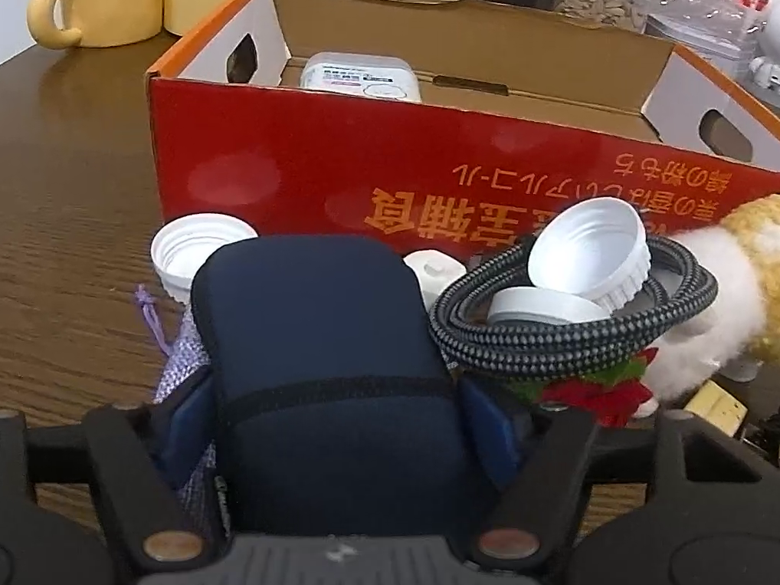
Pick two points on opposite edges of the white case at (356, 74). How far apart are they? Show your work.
Real size ≈ 6.1 cm
Edge pixels: (303, 68), (417, 82)
Apparent size = √((417 − 303)² + (82 − 68)²) = 115 px
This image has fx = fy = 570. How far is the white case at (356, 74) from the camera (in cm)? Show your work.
Distance from the camera = focal length × real size ÷ apparent size = 570 × 6.1 ÷ 115 = 30.2 cm
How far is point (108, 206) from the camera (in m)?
0.256
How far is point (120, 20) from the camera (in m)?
0.440
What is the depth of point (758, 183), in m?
0.201
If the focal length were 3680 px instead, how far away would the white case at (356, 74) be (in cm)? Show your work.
Distance from the camera = focal length × real size ÷ apparent size = 3680 × 6.1 ÷ 115 = 195.2 cm
